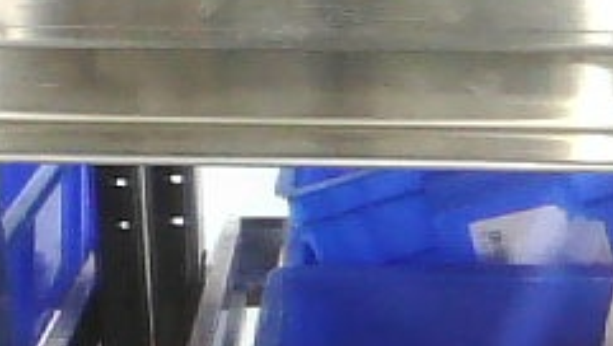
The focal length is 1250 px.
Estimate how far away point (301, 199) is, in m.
0.96
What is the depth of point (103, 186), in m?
1.25
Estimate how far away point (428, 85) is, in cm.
33.6
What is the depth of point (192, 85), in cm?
34.2
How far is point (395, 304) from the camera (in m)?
0.92
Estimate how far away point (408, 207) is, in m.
0.95
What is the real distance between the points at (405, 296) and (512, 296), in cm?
7.7
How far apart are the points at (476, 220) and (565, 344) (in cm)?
11.0
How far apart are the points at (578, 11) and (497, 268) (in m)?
0.67
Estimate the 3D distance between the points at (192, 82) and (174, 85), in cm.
0.5
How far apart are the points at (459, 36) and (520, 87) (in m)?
0.04
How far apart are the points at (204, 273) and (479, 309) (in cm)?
43.4
